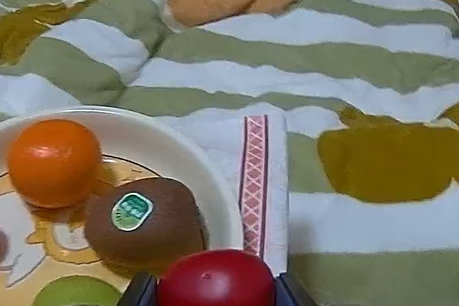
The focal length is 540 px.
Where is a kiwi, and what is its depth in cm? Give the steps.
Location: (148, 227)
Opposite edges: (90, 247), (198, 207)
Size in the image = √((198 − 90)² + (247 − 207)²) = 115 px
Actual size ≈ 6.2 cm
Distance = focal length × actual size ÷ size in the image = 540 × 6.2 ÷ 115 = 29.1 cm
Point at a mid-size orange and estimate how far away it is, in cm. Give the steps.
Location: (54, 162)
Opposite edges: (53, 118), (53, 210)
Size in the image = 210 − 118 = 92 px
Actual size ≈ 5.5 cm
Distance = focal length × actual size ÷ size in the image = 540 × 5.5 ÷ 92 = 32.3 cm
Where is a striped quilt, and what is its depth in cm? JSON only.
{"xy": [98, 4], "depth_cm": 76.4}
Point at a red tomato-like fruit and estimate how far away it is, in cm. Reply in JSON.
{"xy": [216, 299], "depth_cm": 13.2}
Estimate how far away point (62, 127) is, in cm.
31.4
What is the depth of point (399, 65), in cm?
71.8
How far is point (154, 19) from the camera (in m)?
0.767
